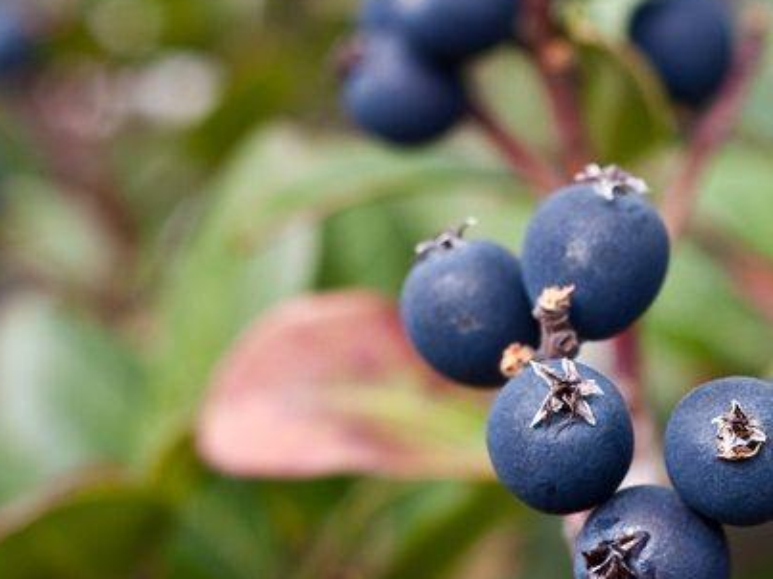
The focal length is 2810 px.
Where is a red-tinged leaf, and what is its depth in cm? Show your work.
Position in the image: (336, 399)
Opposite edges: (213, 380), (482, 418)
Apparent size = sqrt((482 - 213)^2 + (418 - 380)^2) = 272 px
Actual size: about 2.1 cm
Depth = focal length * actual size / apparent size = 2810 * 2.1 / 272 = 21.7 cm
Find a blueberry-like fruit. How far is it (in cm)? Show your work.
Position in the image: (597, 252)
Opposite edges: (593, 167), (603, 338)
Apparent size = sqrt((603 - 593)^2 + (338 - 167)^2) = 171 px
Actual size: about 1.1 cm
Depth = focal length * actual size / apparent size = 2810 * 1.1 / 171 = 18.1 cm
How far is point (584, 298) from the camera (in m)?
0.173
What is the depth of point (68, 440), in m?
0.277
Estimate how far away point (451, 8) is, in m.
0.213
